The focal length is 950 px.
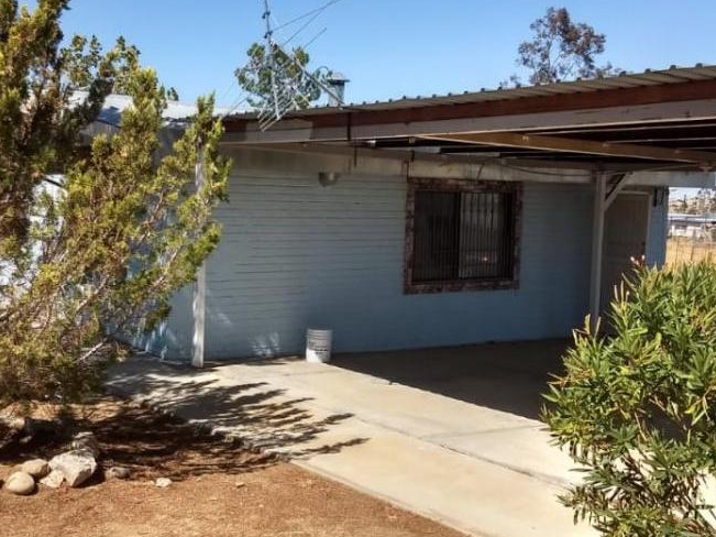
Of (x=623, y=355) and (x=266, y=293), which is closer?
(x=623, y=355)

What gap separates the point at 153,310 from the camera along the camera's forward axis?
6123 millimetres

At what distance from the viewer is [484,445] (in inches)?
275

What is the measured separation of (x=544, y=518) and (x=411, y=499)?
0.78 metres

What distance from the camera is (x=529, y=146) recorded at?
848 cm

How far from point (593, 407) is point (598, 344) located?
239mm

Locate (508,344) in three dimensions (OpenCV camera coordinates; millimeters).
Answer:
(1953, 992, 12385)

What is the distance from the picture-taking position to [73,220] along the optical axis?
18.1 ft

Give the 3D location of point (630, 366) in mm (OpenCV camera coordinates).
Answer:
(970, 351, 3411)

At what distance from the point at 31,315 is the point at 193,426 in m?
2.23

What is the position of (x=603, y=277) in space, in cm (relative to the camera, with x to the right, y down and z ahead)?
(363, 14, 1418)

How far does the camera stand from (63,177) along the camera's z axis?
241 inches

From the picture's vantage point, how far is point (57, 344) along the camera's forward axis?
215 inches

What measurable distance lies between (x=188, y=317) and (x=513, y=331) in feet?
15.7

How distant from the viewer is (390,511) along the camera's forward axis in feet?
17.8

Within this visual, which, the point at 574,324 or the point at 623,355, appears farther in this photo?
the point at 574,324

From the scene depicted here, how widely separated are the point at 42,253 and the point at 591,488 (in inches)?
141

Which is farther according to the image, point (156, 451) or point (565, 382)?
point (156, 451)

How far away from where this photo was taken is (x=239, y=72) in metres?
9.07

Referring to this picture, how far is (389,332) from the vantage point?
37.8 ft

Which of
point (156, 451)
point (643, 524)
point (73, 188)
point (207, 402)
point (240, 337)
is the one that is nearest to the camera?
point (643, 524)

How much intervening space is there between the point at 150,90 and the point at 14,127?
2.76 ft

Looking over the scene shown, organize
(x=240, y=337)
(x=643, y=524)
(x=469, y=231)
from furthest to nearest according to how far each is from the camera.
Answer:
(x=469, y=231) > (x=240, y=337) > (x=643, y=524)
